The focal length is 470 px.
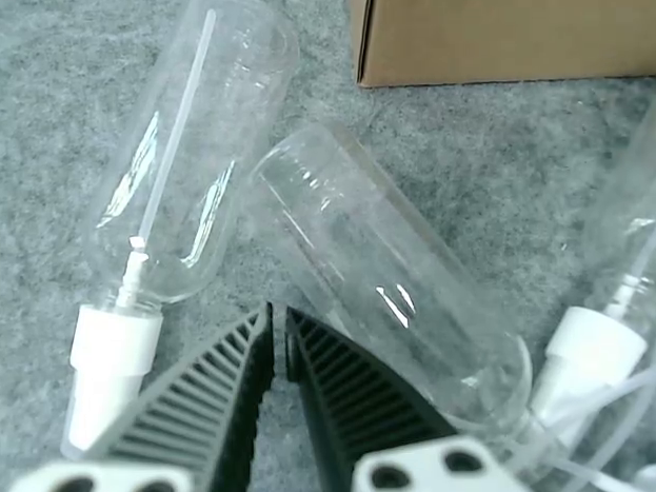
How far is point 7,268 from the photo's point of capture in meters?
0.175

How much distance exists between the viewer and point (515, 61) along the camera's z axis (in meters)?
0.180

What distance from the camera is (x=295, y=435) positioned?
15.3 centimetres

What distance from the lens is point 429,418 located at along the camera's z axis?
86mm

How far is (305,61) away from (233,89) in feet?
0.107

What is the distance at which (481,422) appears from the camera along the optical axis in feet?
0.477

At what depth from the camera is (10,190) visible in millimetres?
185

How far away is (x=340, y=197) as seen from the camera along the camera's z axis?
0.179 meters

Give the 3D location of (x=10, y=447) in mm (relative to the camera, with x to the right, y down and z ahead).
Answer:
(-104, 66, 155)

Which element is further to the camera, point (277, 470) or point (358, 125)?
point (358, 125)

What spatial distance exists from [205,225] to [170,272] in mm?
21

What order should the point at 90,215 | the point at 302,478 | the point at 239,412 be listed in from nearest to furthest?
the point at 239,412 < the point at 302,478 < the point at 90,215

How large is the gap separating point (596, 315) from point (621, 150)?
0.253 ft

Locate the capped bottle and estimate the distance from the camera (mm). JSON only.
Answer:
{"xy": [183, 148], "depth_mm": 188}

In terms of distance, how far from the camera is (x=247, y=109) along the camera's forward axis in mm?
193

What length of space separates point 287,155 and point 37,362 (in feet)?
0.376

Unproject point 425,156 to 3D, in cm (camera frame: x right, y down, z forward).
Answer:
(3.8, -3.5, 18.4)

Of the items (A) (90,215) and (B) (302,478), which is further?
(A) (90,215)
